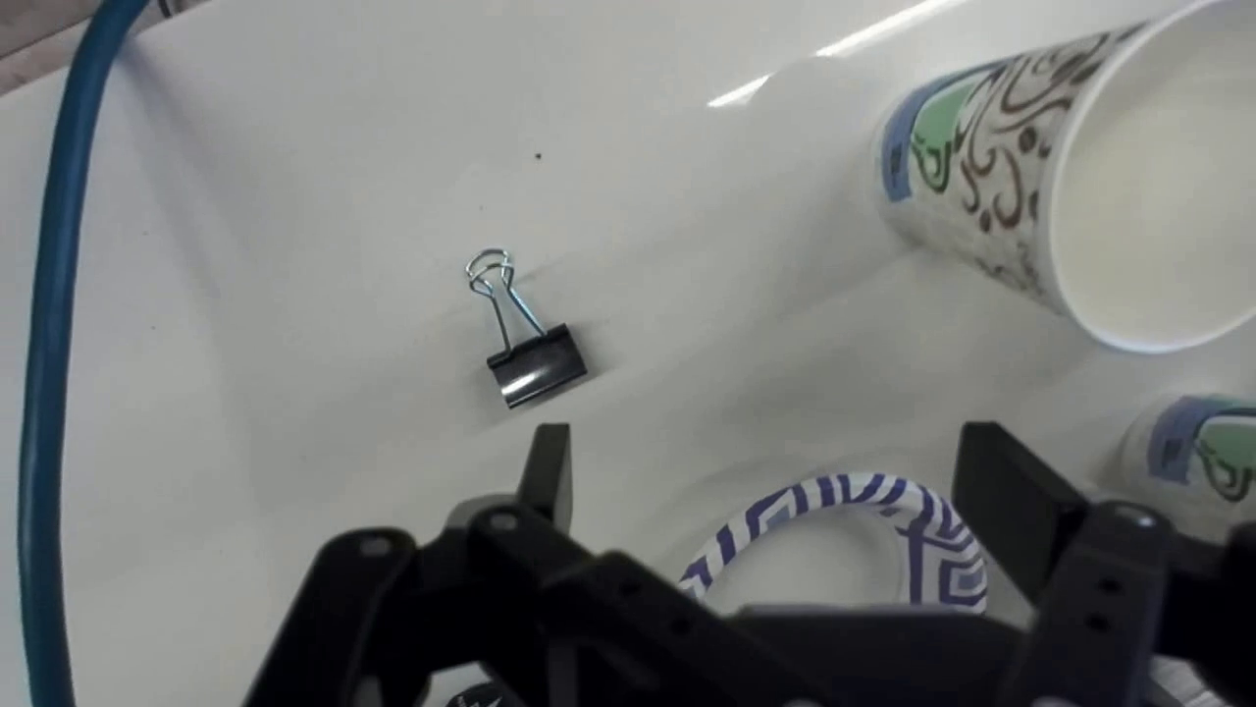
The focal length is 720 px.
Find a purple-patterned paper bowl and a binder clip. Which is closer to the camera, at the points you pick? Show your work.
Purple-patterned paper bowl: pixel (939, 551), depth ≈ 31.4 cm
Binder clip: pixel (538, 364), depth ≈ 26.8 cm
Compare the depths: 26.8 < 31.4
Answer: binder clip
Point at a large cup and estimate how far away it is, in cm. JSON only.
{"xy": [1066, 168], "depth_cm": 16.8}
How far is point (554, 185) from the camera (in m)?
0.26
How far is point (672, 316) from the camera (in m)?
0.28
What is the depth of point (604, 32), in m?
0.24
